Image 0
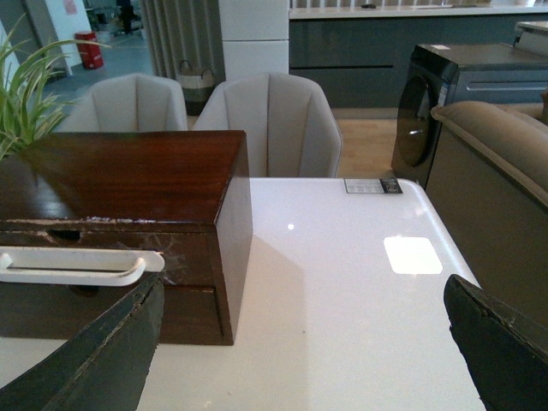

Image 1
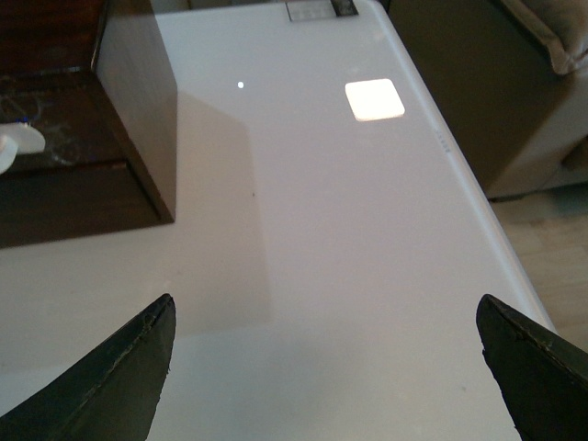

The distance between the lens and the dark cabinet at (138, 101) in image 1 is 34.6 cm.
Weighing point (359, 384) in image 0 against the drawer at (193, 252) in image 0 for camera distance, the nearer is the drawer at (193, 252) in image 0.
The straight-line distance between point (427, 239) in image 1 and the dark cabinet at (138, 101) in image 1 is 34.7 cm.
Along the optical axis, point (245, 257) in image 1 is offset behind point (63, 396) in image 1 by 35.2 cm.
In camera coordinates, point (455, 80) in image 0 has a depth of 154.7 cm.
